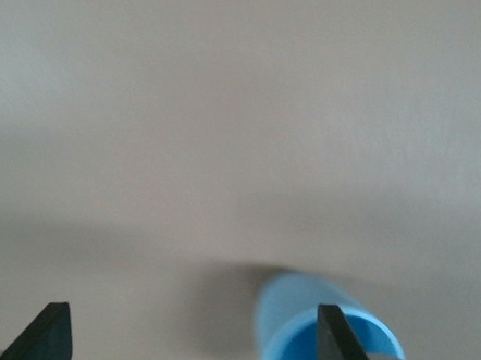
Is the blue cup located at (x=288, y=324) positioned to the left or right of the gripper in this frame? Use a full sentence. Answer: Measured against the claw, the blue cup located at (x=288, y=324) lies right.
How far to go forward till I'm level with the blue cup located at (x=288, y=324) (cm)? Round it. Use a full sentence. Answer: Along the tool axis, the blue cup located at (x=288, y=324) sits beyond the tool tip by 7 cm.
